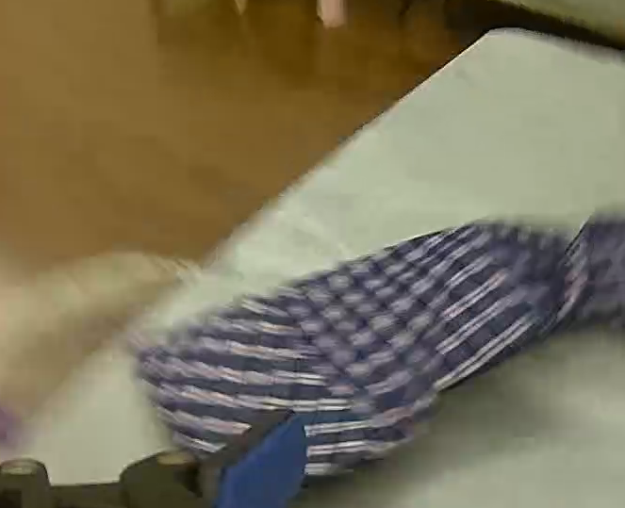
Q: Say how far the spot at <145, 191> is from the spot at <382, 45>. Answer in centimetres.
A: roughly 67.9 centimetres
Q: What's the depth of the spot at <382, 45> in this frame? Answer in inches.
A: 62.5 inches.
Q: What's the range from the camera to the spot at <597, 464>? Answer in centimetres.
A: It's roughly 21.7 centimetres from the lens.
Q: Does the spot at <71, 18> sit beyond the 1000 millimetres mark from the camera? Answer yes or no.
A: Yes.
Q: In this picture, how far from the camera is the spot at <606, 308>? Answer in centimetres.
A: 26.9 centimetres or so.
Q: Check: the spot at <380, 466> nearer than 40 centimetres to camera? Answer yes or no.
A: Yes.
